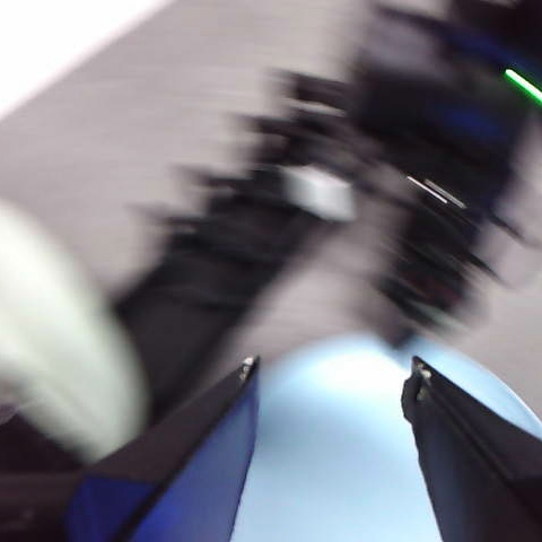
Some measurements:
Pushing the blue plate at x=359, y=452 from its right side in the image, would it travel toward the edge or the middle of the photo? the middle
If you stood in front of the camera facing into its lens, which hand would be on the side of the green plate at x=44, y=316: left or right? right
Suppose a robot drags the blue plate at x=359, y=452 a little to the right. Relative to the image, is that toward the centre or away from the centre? away from the centre
